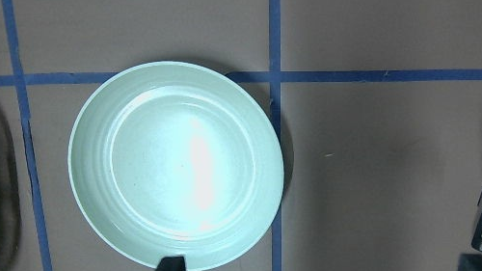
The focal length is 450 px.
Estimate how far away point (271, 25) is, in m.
0.396
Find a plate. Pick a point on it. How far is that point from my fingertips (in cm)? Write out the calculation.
Where the fingertips would meet: at (320, 267), depth ≈ 15.9 cm
Plate: at (176, 158), depth ≈ 42.3 cm
Ahead = object depth − fingertip depth = 42.3 − 15.9 = 26.4 cm
Right of the fingertips ≈ -11.6 cm
Down from the fingertips ≈ -3.8 cm
Distance = √(ahead² + right² + down²) = √(26.4² + (-11.6)² + (-3.8)²) = 29.1 cm
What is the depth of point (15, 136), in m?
0.431
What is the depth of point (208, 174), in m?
0.426
